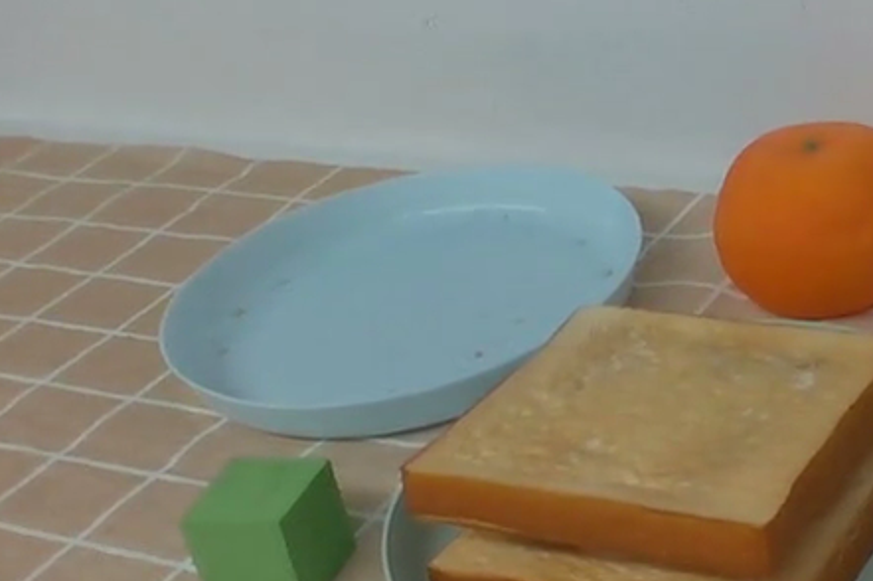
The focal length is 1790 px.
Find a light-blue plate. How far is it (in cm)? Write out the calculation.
Pixel: (364, 315)
Edge pixels: (168, 363), (641, 244)
Size in pixels = sqrt((641 - 168)**2 + (363 - 244)**2) = 488 px
Actual size ~ 18.6 cm
Depth = focal length * actual size / size in pixels = 1790 * 18.6 / 488 = 68.2 cm
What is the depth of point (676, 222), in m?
0.74
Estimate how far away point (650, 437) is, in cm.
50.7
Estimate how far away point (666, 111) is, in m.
0.76
